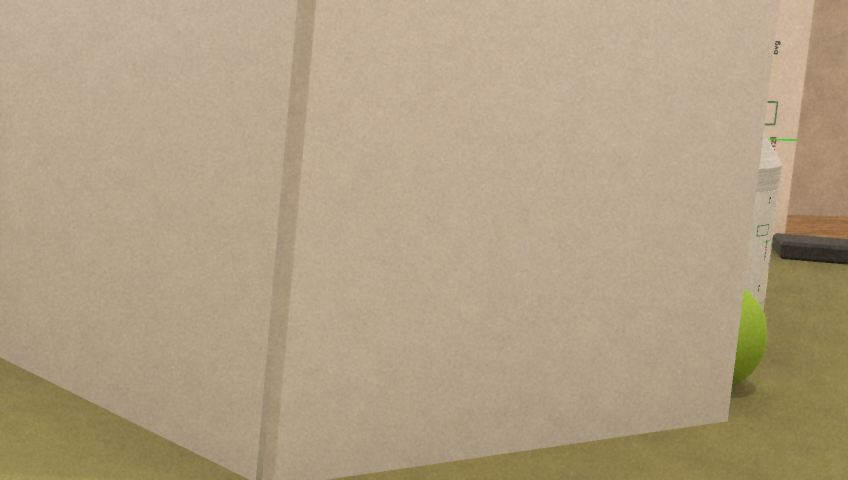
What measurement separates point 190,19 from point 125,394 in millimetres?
182

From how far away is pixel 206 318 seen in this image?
1.173 meters

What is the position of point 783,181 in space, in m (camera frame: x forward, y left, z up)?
(2.149, -0.291, 0.047)

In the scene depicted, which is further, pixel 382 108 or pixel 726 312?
pixel 726 312

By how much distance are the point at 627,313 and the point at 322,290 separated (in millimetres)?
187

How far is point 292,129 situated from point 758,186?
459 millimetres

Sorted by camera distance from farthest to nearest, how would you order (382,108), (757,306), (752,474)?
(757,306), (752,474), (382,108)

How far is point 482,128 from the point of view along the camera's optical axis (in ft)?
3.866

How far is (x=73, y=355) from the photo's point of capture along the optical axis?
125.9 centimetres

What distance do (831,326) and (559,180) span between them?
0.392m

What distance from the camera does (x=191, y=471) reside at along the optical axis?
1.158m

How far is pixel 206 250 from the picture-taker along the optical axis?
1.169m

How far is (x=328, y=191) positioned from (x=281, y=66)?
0.187 feet

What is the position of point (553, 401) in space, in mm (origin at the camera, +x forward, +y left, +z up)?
(1245, -61, -76)

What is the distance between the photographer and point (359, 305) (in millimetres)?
1155

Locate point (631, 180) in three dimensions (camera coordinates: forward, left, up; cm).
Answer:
(124.5, -9.7, 2.8)

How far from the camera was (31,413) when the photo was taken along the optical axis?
122.2 cm

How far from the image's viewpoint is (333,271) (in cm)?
114.2

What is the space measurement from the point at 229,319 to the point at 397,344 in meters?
0.076

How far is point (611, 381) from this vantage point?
1267mm

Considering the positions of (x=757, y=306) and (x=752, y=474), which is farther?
(x=757, y=306)

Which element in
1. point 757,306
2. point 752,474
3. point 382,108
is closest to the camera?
point 382,108

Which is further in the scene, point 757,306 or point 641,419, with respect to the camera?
point 757,306
